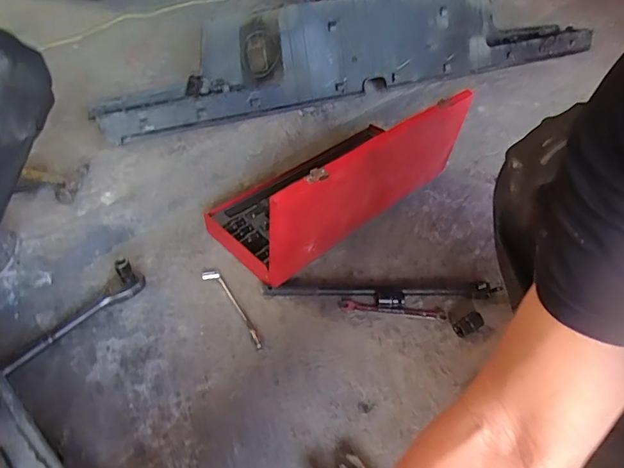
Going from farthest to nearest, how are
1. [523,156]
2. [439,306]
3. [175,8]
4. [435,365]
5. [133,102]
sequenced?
[175,8]
[133,102]
[439,306]
[435,365]
[523,156]

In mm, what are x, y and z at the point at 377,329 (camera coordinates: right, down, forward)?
(96, 140, 688)

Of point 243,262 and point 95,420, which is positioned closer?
point 95,420

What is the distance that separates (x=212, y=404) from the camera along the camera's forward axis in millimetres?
605

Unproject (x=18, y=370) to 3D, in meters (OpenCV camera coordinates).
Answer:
(-0.395, 0.184, 0.628)

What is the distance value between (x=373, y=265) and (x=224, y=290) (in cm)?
25.0

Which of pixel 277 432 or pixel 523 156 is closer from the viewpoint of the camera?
pixel 523 156

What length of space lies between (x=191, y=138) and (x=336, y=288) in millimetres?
467

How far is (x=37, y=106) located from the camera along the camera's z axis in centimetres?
51.7

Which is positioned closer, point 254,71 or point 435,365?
point 435,365

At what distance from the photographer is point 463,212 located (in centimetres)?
88.0

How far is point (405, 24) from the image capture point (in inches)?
46.88

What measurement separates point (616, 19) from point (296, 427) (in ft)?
5.34

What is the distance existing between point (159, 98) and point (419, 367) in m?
0.81

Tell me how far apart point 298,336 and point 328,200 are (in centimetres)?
20.2

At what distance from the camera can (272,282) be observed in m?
0.73

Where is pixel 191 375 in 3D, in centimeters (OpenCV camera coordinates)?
(-16.4, 19.2, 63.5)

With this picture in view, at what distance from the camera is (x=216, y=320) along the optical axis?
0.70 m

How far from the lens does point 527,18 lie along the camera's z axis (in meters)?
1.59

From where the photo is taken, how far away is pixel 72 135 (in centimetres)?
97.0

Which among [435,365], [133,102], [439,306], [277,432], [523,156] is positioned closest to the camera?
[523,156]

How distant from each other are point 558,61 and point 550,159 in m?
1.26

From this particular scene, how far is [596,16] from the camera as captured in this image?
4.987 feet
